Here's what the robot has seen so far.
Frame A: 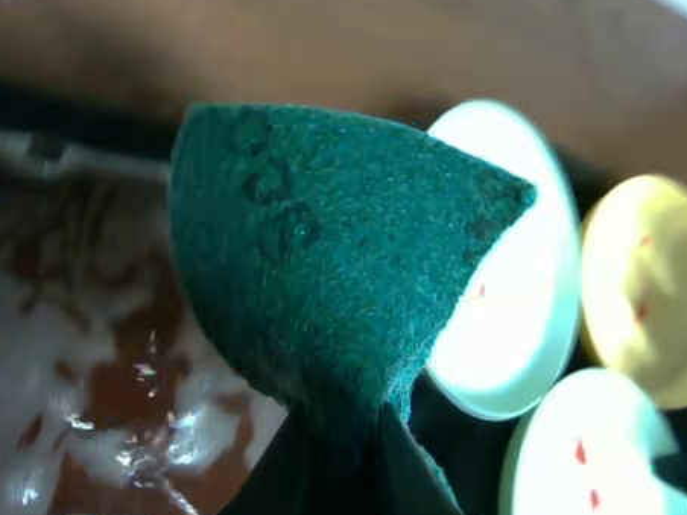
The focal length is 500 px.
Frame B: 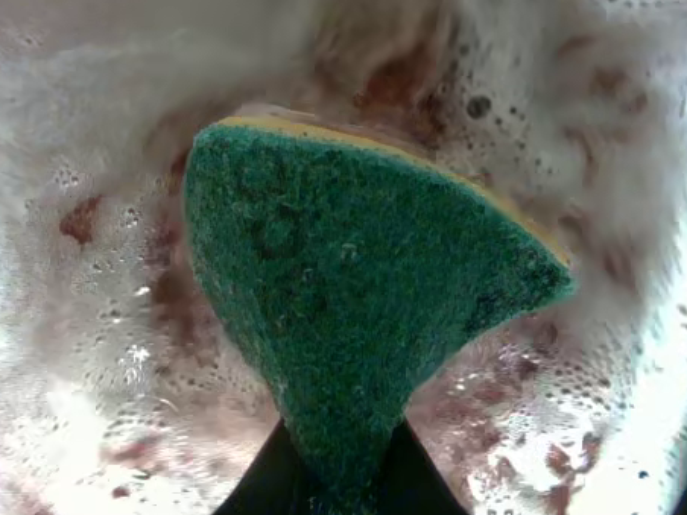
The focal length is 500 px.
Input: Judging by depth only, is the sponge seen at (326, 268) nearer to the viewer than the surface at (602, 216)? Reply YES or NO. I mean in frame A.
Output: YES
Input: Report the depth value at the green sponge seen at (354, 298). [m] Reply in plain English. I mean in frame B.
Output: The green sponge seen at (354, 298) has a depth from the camera of 0.068 metres.
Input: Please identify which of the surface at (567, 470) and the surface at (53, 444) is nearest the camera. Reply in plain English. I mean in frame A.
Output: Depth-wise, of the surface at (567, 470) and the surface at (53, 444), the nearer is the surface at (53, 444).
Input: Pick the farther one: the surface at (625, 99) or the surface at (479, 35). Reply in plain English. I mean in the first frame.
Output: Measured from the camera, the farther of the surface at (625, 99) and the surface at (479, 35) is the surface at (625, 99).
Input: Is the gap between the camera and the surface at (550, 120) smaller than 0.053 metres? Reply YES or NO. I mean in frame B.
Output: NO
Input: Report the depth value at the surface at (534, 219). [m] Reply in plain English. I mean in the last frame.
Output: Relative to the camera, the surface at (534, 219) sits at a depth of 0.080 metres.
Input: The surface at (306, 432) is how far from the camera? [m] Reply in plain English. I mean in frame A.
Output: The camera is separated from the surface at (306, 432) by 0.079 metres.
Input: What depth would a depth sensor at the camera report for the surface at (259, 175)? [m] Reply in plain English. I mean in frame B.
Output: The camera sees the surface at (259, 175) at a depth of 0.068 metres.
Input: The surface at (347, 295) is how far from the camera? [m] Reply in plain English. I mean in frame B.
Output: In camera coordinates, the surface at (347, 295) has a depth of 0.068 metres.
